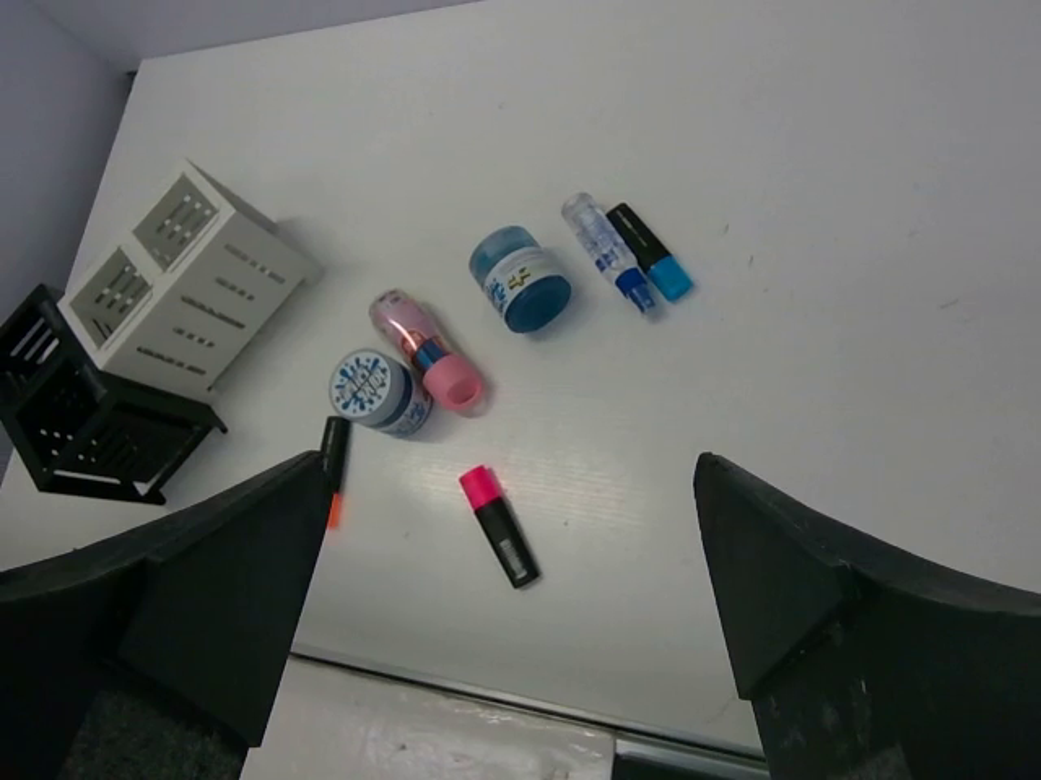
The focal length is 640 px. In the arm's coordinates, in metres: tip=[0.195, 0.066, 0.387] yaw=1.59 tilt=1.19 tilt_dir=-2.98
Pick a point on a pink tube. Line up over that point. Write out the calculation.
Pink tube: at (426, 350)
Spot straight below the gripper: (691, 545)
Offset right in the image ≈ -0.213 m
Offset up in the image ≈ 0.168 m
Image right, in the arm's axes = (cos(yaw), sin(yaw)) = (cos(1.59), sin(1.59)) = (-0.019, 1.000)
Image up, in the arm's axes = (-sin(yaw), cos(yaw)) = (-1.000, -0.019)
Move = offset right × image right + offset up × image up = -0.213 × (-0.019, 1.000) + 0.168 × (-1.000, -0.019) = (-0.164, -0.216) m
Goal = tip + move = (0.195, 0.066) + (-0.164, -0.216) = (0.031, -0.150) m
Length of the move = √((-0.164)² + (-0.216)²) = 0.271 m
Lined up before moving (within 0.02 m)? 0.271 ≥ 0.02, so no
